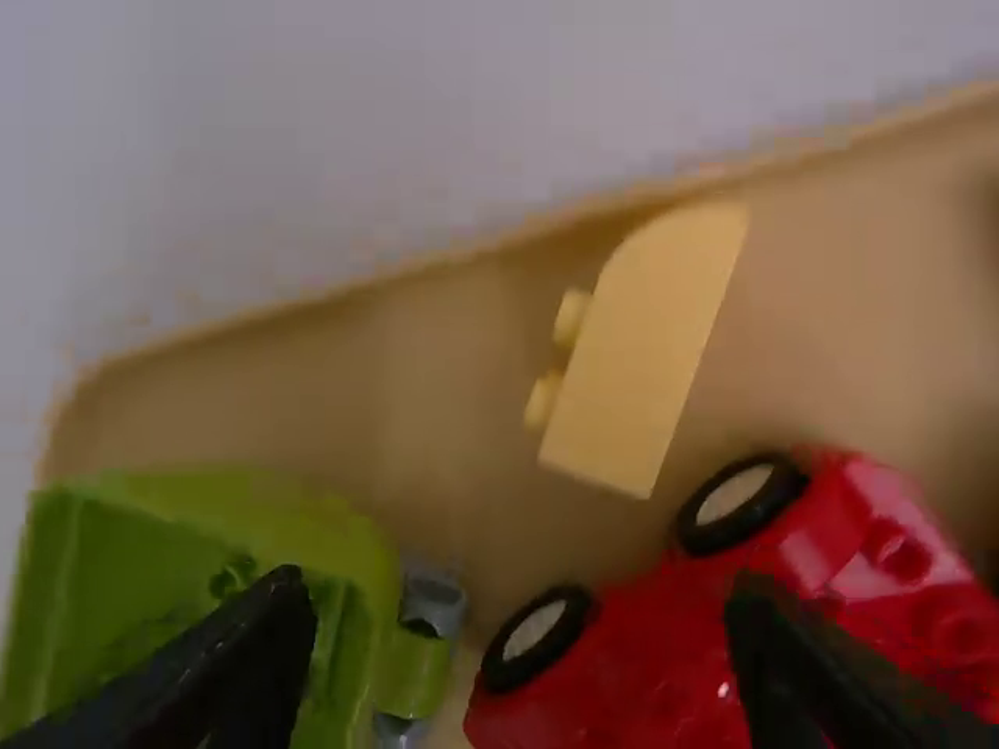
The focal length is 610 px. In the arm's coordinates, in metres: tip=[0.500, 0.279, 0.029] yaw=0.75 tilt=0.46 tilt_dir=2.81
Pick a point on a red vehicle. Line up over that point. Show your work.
Red vehicle: at (626, 667)
Where the gripper would land: (558, 524)
Offset right in the picture ≈ 0.016 m
Offset up in the picture ≈ -0.019 m
Picture right, in the arm's axes = (cos(yaw), sin(yaw)) = (cos(0.75), sin(0.75)) = (0.732, 0.682)
Picture up, in the arm's axes = (-sin(yaw), cos(yaw)) = (-0.682, 0.732)
Move = offset right × picture right + offset up × picture up = 0.016 × (0.732, 0.682) + (-0.019) × (-0.682, 0.732) = (0.025, -0.003) m
Target = tip + move = (0.500, 0.279) + (0.025, -0.003) = (0.525, 0.276) m
Length of the move = √(0.025² + (-0.003)²) = 0.025 m
Lined up before moving (within 0.02 m)? 0.025 ≥ 0.02, so no
